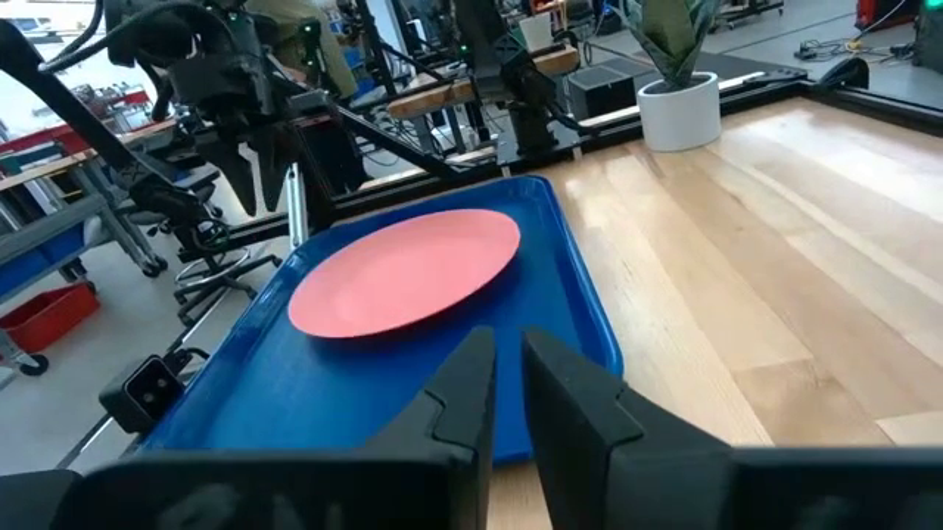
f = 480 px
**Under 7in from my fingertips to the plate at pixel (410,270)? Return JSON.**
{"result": false}

